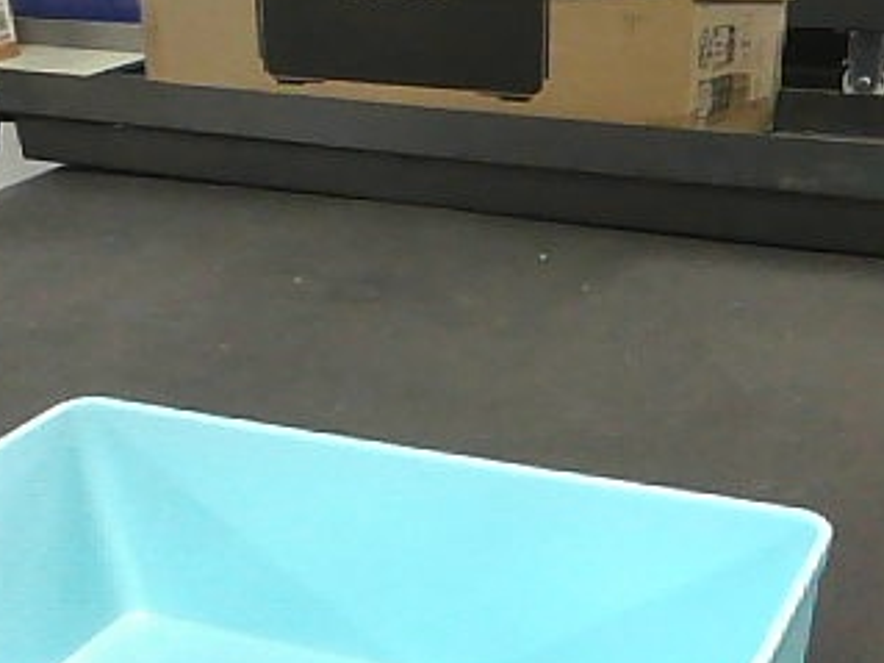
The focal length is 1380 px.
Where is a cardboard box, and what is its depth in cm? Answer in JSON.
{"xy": [544, 9], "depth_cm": 101.1}
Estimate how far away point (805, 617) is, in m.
0.452
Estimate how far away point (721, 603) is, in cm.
49.0
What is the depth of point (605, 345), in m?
0.849
